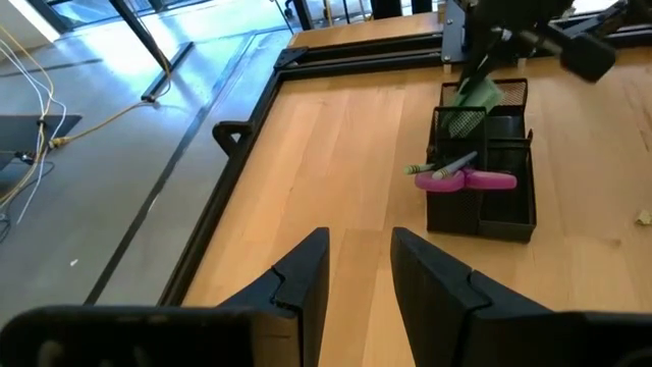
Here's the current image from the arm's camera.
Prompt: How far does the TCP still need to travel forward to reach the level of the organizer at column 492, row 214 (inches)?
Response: 9.2 inches.

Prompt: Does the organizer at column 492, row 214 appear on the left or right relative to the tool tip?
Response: Right.

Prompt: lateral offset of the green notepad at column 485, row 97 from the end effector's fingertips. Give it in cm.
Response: Right: 16.1 centimetres.

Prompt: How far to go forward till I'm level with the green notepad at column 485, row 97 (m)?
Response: 0.276 metres.

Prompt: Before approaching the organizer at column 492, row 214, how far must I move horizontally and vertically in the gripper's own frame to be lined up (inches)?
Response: Right: 6.7 inches / down: 3.8 inches.

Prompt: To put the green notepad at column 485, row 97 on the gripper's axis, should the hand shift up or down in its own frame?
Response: Up.

